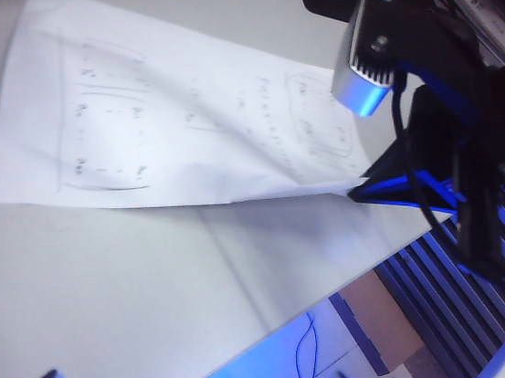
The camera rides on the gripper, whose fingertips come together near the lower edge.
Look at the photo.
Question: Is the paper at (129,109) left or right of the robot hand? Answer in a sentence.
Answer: For alignment with the paper, the direction of travel is left.

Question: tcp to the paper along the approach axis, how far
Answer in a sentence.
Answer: Counting only the direction the gripper points, the paper is ahead of the jaw tips by 9.1 inches.

